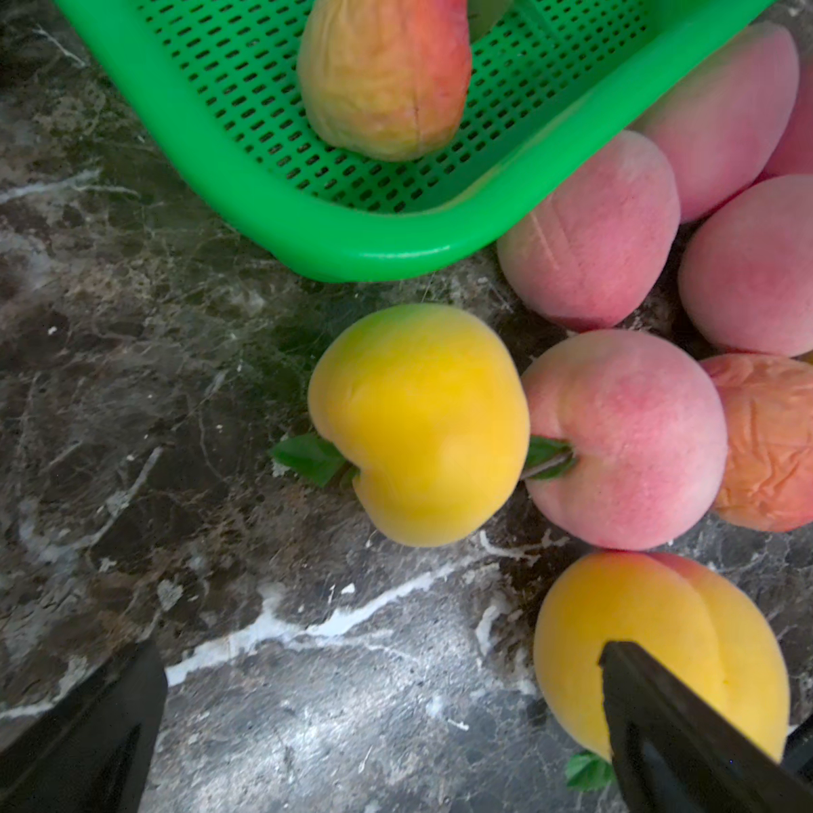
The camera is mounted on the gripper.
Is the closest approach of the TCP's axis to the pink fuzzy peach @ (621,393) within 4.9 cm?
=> No
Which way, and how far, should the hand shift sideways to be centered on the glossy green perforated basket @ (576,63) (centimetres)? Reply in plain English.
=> Something like 11.5 cm right.
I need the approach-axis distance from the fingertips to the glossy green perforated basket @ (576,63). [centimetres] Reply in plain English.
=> Close to 25.9 cm.
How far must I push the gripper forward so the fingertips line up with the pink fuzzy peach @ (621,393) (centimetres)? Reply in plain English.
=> Roughly 8.1 cm ahead of the tips.
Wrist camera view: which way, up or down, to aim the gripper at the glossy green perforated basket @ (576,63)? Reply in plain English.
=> Up, in its own frame.
